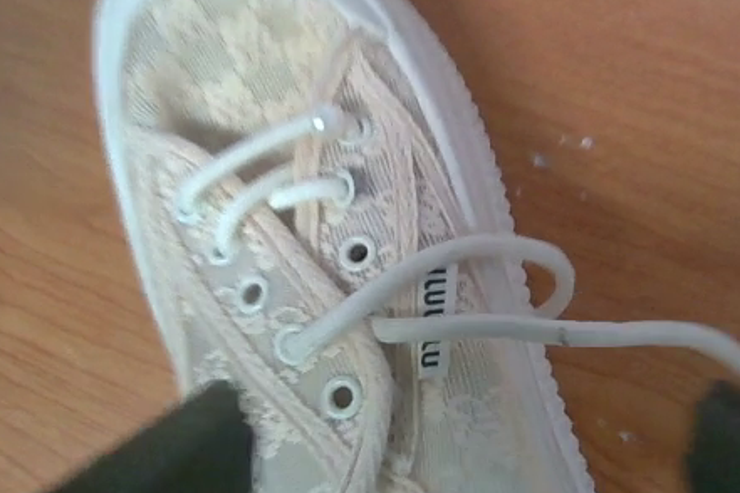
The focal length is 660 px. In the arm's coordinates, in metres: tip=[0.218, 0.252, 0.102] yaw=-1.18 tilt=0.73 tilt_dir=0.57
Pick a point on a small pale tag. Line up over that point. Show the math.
Small pale tag: at (440, 282)
Spot straight below the gripper: (498, 404)
Gap right in the image ≈ -0.013 m
Gap up in the image ≈ 0.025 m
Image right, in the arm's axes = (cos(yaw), sin(yaw)) = (cos(-1.18), sin(-1.18)) = (0.381, -0.925)
Image up, in the arm's axes = (-sin(yaw), cos(yaw)) = (0.925, 0.381)
Move = gap right · image right + gap up · image up = -0.013 · (0.381, -0.925) + 0.025 · (0.925, 0.381) = (0.018, 0.022) m
Goal = tip + move = (0.218, 0.252) + (0.018, 0.022) = (0.236, 0.274) m
Length of the move = √(0.018² + 0.022²) = 0.028 m
Lined up before moving (within 0.02 m)? 0.028 ≥ 0.02, so no
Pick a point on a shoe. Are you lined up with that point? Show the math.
Shoe: at (329, 254)
Spot straight below the gripper: (498, 404)
Gap right in the image ≈ -0.039 m
Gap up in the image ≈ 0.031 m
Image right, in the arm's axes = (cos(yaw), sin(yaw)) = (cos(-1.18), sin(-1.18)) = (0.381, -0.925)
Image up, in the arm's axes = (-sin(yaw), cos(yaw)) = (0.925, 0.381)
Move = gap right · image right + gap up · image up = -0.039 · (0.381, -0.925) + 0.031 · (0.925, 0.381) = (0.014, 0.048) m
Goal = tip + move = (0.218, 0.252) + (0.014, 0.048) = (0.232, 0.300) m
Length of the move = √(0.014² + 0.048²) = 0.050 m
Lined up (within 0.02 m)? 0.050 ≥ 0.02, so no
